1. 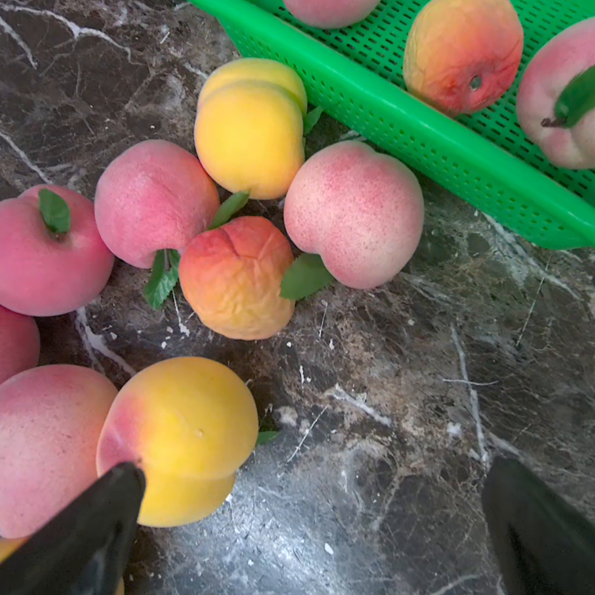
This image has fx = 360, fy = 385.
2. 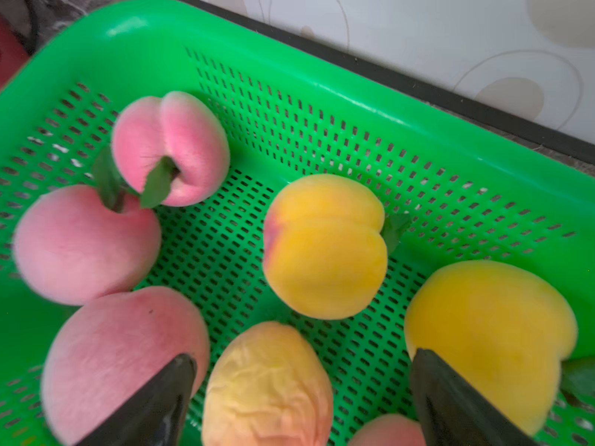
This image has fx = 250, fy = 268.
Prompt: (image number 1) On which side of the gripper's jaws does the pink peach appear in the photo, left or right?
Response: left

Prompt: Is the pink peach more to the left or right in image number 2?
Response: left

